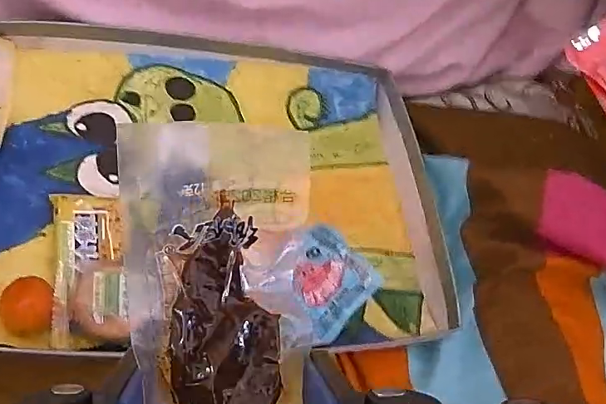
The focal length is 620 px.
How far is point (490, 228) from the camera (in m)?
0.470
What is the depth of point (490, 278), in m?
0.465
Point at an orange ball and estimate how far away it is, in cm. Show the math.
Pixel: (25, 303)
Opposite edges: (25, 276), (25, 336)
Size in pixels = 336 - 276 = 60 px
True size ≈ 3.6 cm
Depth = focal length * true size / size in pixels = 620 * 3.6 / 60 = 37.2 cm
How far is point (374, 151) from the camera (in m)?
0.526
